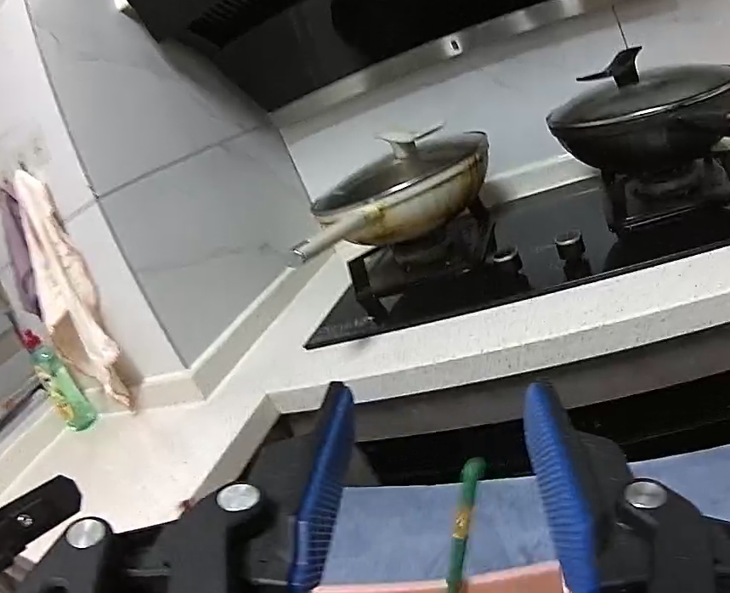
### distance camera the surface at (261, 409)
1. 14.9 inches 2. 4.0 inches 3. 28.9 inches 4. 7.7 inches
3

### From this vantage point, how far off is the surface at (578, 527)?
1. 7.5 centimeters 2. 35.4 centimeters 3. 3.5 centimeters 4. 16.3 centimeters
1

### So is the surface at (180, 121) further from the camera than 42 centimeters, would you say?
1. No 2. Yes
2

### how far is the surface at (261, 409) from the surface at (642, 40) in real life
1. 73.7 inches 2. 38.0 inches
2

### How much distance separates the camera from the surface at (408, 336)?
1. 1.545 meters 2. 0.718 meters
2

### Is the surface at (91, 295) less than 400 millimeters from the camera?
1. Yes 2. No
2

